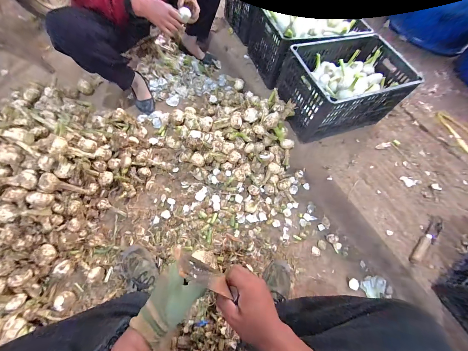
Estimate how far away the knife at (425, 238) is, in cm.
69.8
